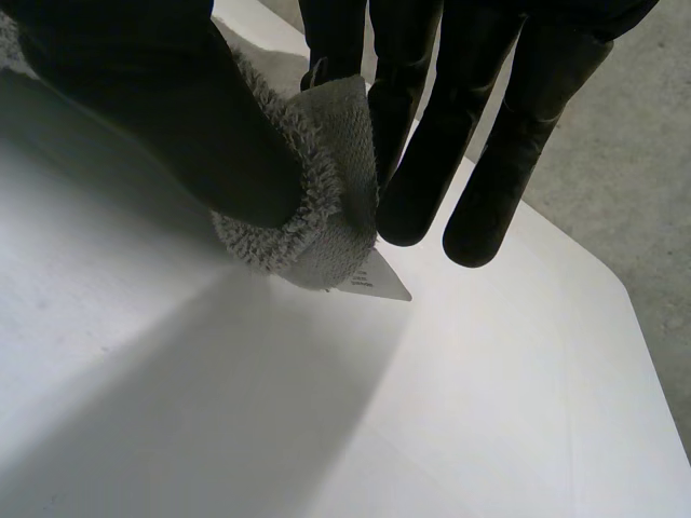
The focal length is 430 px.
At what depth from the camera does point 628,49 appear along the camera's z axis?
52.6 centimetres

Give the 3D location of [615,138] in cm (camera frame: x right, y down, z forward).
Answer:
(37.0, -15.8, 56.9)

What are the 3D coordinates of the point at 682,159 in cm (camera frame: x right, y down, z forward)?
(44.4, -12.6, 54.9)

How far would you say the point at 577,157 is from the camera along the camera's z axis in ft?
1.955

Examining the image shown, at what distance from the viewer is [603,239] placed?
0.625 metres

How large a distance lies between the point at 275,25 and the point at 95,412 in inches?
24.99

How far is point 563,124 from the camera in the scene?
586mm

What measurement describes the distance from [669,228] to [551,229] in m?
0.165

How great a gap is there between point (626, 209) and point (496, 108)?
23.4 centimetres

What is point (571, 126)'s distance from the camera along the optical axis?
1.914ft

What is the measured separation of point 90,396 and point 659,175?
0.681 meters

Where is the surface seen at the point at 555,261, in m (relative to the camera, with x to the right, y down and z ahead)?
(0.257, 0.007, 0.509)

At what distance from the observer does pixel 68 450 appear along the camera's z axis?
13.6 cm

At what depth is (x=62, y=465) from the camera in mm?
133

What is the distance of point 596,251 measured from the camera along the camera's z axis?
63.5cm

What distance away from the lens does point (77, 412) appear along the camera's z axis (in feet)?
0.469

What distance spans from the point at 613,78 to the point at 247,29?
0.477m

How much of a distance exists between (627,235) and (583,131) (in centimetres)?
16.7
